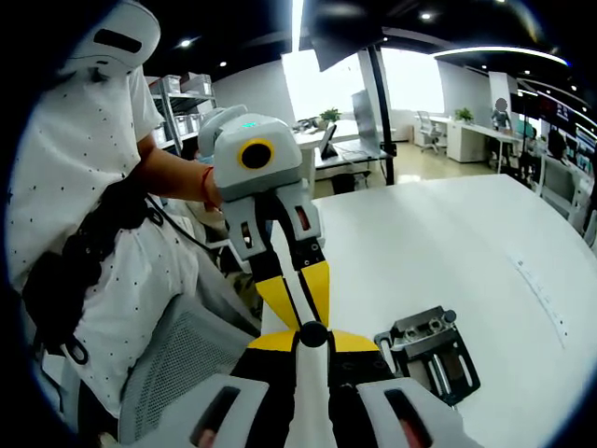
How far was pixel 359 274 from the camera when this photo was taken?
373 mm

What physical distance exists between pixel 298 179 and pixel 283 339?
12.9 centimetres

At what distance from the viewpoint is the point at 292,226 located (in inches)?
6.30

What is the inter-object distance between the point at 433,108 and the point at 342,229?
4849 mm

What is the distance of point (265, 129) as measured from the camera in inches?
4.96

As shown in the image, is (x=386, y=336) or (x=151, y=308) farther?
(x=386, y=336)

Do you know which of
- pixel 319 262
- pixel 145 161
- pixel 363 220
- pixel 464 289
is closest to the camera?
pixel 319 262

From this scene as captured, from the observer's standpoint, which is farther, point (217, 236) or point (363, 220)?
point (217, 236)

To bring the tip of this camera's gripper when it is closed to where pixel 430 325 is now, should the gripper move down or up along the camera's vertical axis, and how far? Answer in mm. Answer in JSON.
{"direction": "down", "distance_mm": 60}

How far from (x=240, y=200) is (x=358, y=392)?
0.535ft

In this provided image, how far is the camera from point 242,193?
16.1 centimetres

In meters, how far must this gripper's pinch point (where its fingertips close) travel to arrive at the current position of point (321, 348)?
0.184

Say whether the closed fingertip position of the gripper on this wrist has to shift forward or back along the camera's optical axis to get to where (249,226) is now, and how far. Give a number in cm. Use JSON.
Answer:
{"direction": "forward", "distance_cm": 3.3}

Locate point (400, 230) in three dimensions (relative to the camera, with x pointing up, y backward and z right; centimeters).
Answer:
(1.3, -44.8, 23.0)

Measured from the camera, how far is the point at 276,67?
2948 millimetres

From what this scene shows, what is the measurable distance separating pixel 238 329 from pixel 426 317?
0.291 metres

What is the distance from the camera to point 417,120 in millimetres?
3243

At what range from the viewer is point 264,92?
330.0cm

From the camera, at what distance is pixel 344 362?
2.86 inches

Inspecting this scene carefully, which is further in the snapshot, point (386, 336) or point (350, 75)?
point (350, 75)

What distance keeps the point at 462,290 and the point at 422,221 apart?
9.04 inches

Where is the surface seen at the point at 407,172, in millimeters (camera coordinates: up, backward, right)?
(882, -2413, 1401)

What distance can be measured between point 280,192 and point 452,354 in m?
0.303

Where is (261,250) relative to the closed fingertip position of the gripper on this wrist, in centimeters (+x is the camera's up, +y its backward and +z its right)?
(5.0, -2.4, -3.9)

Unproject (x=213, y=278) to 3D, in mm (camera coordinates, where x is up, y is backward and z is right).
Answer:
(-84, -348, -183)

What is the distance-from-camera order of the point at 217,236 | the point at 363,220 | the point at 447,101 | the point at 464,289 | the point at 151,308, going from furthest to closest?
the point at 447,101
the point at 217,236
the point at 363,220
the point at 464,289
the point at 151,308

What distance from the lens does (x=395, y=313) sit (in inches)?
11.23
